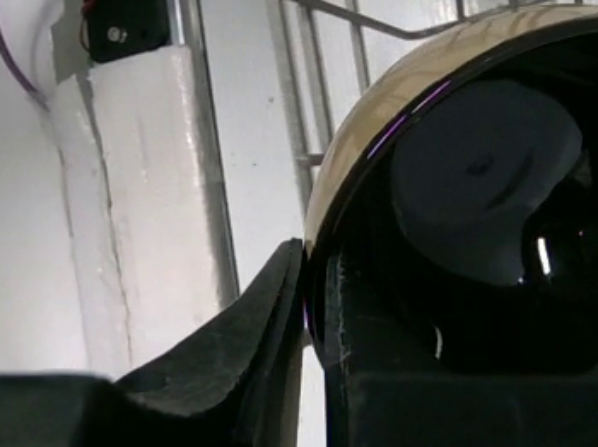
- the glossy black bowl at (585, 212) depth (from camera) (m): 0.184
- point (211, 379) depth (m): 0.077
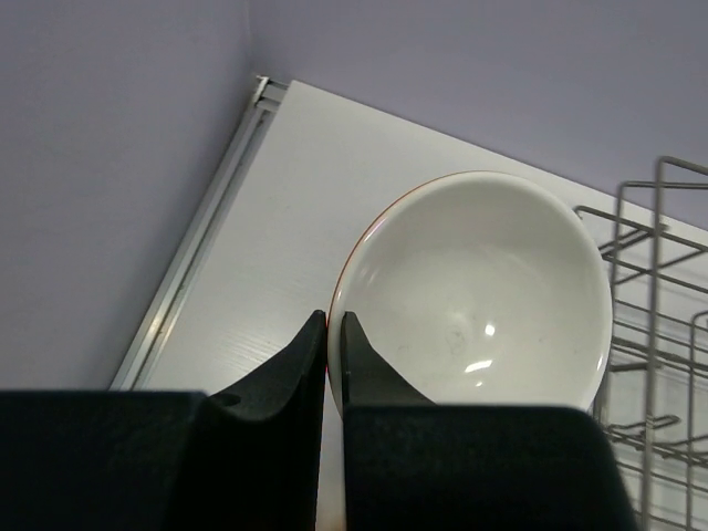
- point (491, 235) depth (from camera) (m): 0.181
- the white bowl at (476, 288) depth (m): 0.193
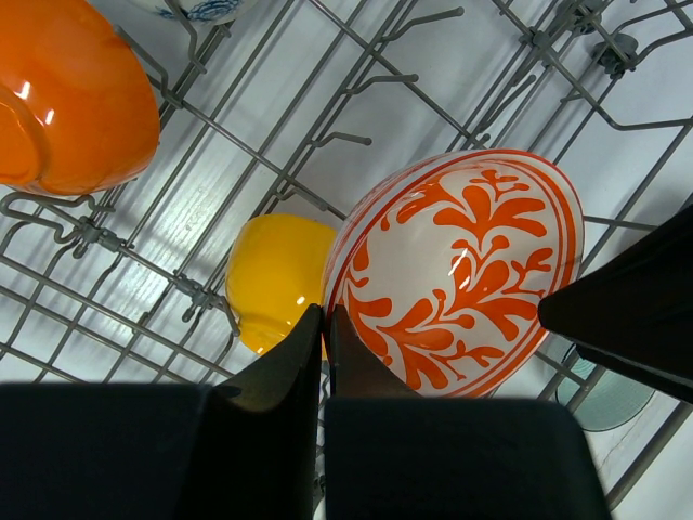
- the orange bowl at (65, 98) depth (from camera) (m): 0.192
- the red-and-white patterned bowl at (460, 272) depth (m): 0.204
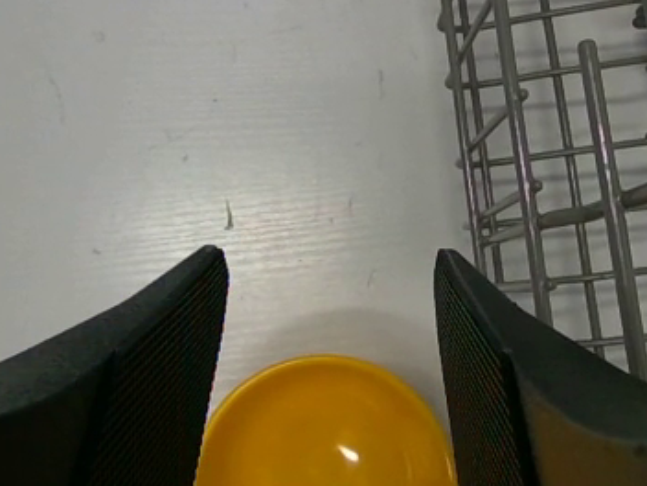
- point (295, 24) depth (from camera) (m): 0.378
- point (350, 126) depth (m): 0.373
